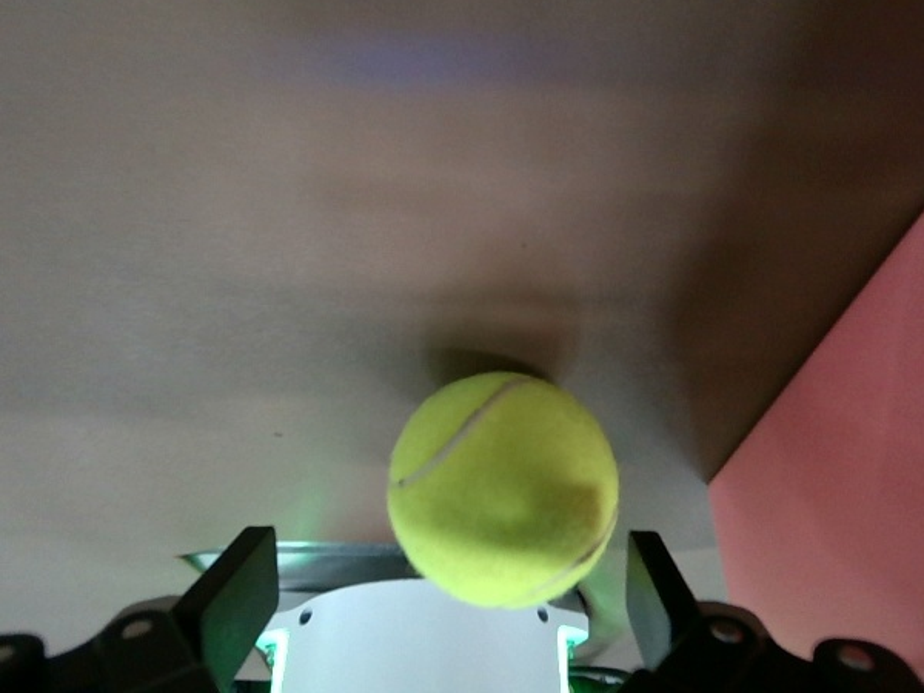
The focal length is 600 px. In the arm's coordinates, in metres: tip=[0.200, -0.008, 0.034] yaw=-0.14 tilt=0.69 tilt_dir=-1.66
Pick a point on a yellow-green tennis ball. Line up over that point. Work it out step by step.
Yellow-green tennis ball: at (504, 481)
Where the gripper would land: (455, 406)
Offset right in the picture ≈ 0.013 m
Offset up in the picture ≈ 0.025 m (measured parallel to the ground, though from here the point appears below the landing spot)
Picture right, in the arm's axes = (cos(yaw), sin(yaw)) = (cos(-0.14), sin(-0.14)) = (0.990, -0.140)
Picture up, in the arm's axes = (-sin(yaw), cos(yaw)) = (0.140, 0.990)
Move = offset right · picture right + offset up · picture up = 0.013 · (0.990, -0.140) + 0.025 · (0.140, 0.990) = (0.016, 0.023) m
New position = tip + move = (0.200, -0.008) + (0.016, 0.023) = (0.216, 0.015) m
Length of the move = √(0.016² + 0.023²) = 0.028 m
Lined up already (within 0.02 m)? 0.028 ≥ 0.02, so no
